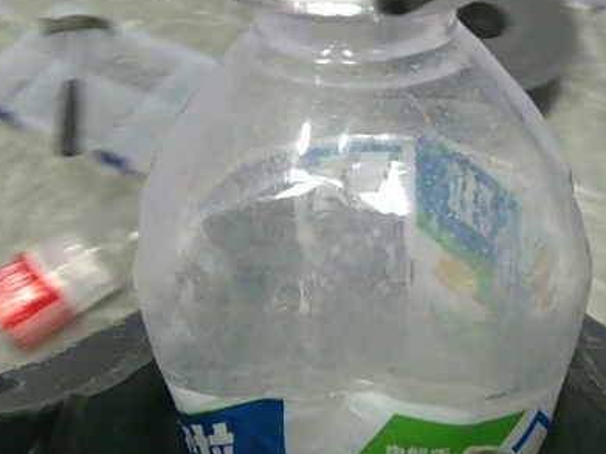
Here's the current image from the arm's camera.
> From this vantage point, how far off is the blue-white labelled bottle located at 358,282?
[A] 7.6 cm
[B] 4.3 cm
A
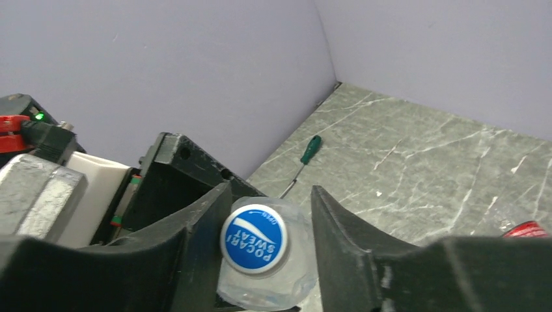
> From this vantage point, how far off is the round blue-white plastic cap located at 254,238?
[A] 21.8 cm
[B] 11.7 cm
B
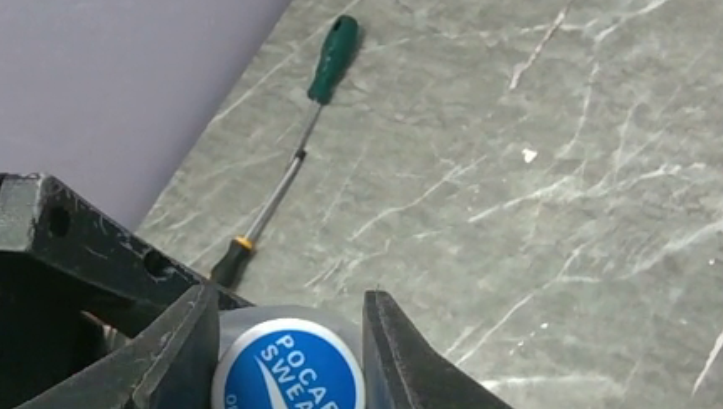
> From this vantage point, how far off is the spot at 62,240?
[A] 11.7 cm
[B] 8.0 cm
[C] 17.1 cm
C
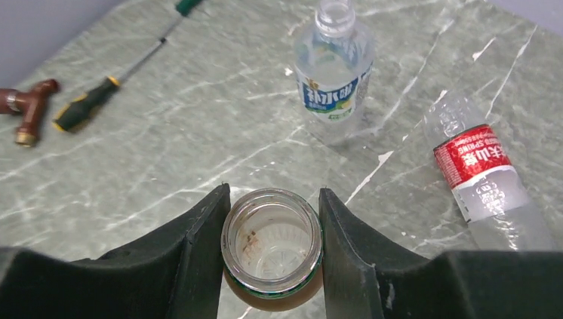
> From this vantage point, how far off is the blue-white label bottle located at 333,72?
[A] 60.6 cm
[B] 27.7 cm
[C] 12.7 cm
B
